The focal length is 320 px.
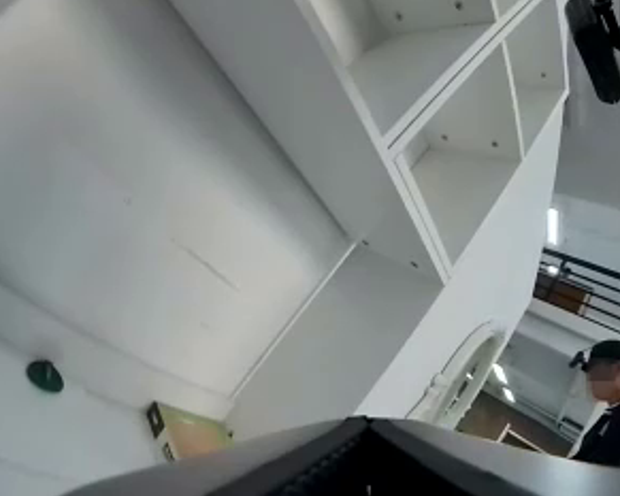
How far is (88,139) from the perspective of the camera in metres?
0.383

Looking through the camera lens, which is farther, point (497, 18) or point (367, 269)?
point (367, 269)

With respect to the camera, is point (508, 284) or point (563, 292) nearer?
point (508, 284)

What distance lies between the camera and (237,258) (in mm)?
563

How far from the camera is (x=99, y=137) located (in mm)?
390

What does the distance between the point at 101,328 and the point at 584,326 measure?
424.2cm

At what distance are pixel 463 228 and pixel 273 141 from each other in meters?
0.367

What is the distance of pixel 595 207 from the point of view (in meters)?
3.570

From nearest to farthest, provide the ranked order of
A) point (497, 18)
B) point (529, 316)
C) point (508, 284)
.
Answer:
point (497, 18), point (508, 284), point (529, 316)

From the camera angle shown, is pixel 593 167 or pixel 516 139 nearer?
pixel 516 139

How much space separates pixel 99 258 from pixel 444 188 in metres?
0.623

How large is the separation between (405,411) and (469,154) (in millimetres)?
1030

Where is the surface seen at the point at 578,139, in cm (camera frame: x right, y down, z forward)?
(380.5, -165.7, 353.1)

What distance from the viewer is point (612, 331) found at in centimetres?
258.9

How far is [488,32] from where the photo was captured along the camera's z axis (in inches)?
14.82

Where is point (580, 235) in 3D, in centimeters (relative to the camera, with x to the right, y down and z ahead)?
(422.1, -24.7, 395.2)

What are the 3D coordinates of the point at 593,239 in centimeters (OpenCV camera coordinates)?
(432.1, -17.7, 376.8)

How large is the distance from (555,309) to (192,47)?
4214 millimetres

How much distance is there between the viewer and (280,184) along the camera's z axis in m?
0.564

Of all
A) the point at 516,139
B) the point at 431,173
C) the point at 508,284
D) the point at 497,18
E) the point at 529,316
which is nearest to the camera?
the point at 497,18

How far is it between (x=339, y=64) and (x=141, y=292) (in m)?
0.425

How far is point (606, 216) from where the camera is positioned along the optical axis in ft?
11.399

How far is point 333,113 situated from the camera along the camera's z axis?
1.097 ft
